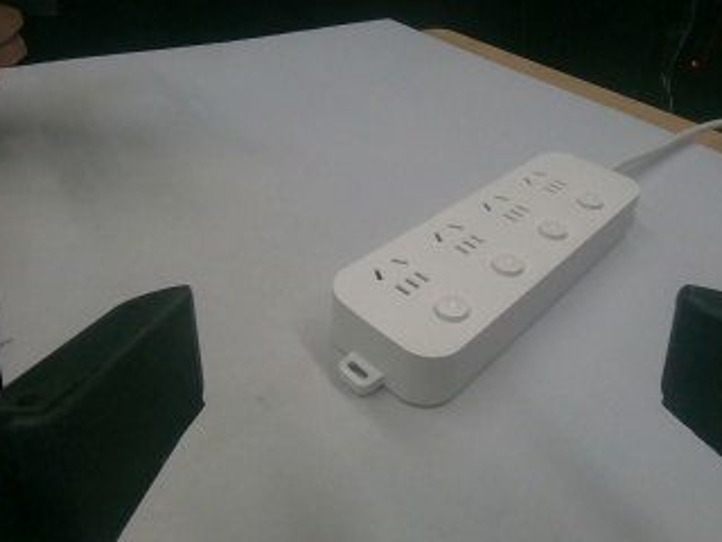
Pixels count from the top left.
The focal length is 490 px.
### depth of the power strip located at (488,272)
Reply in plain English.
Around 22.3 cm.

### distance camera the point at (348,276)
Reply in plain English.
The point at (348,276) sits about 21.8 cm away.

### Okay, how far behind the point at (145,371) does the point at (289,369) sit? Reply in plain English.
14.3 cm farther.

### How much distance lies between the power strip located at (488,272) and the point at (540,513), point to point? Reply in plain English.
I get 10.0 cm.

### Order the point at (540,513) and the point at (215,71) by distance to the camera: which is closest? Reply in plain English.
Should be the point at (540,513).

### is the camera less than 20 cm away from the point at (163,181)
no

